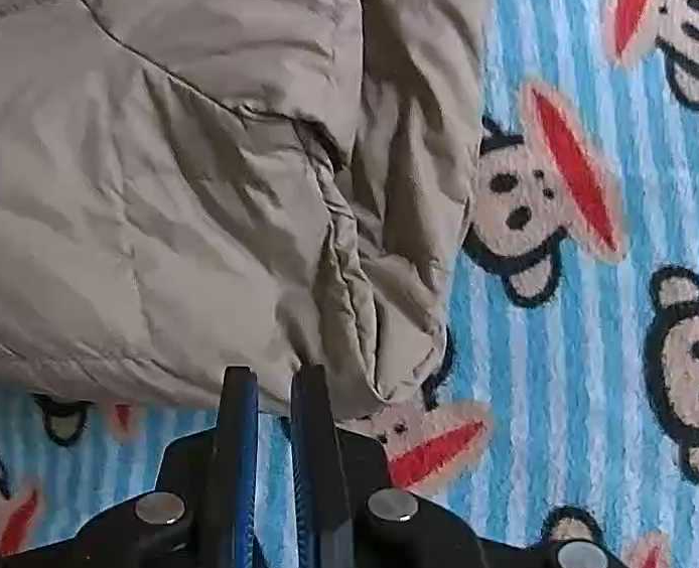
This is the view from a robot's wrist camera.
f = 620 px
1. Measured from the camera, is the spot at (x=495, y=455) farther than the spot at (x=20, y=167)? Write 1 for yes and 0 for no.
1
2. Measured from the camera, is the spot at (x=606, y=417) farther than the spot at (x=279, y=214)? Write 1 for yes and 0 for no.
1
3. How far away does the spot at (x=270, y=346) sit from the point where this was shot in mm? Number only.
191
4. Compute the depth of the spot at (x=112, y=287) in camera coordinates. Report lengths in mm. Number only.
184
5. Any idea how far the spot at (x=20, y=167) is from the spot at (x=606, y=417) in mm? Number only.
233
